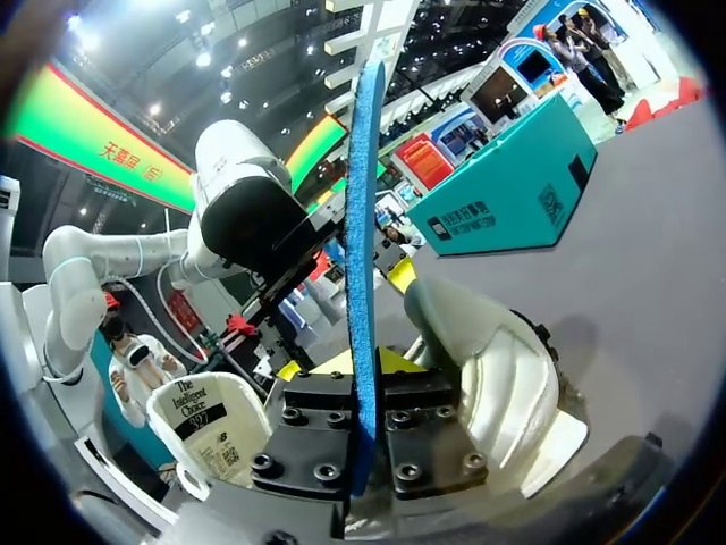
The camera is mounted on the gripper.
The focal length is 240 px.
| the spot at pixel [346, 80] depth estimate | 5.89 meters |
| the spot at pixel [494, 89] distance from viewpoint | 4.87 meters |
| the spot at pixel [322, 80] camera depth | 5.61 meters |
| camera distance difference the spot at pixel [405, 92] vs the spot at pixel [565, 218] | 7.03 meters |
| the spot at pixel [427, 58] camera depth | 6.19 meters |
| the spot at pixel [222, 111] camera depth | 4.41 meters |
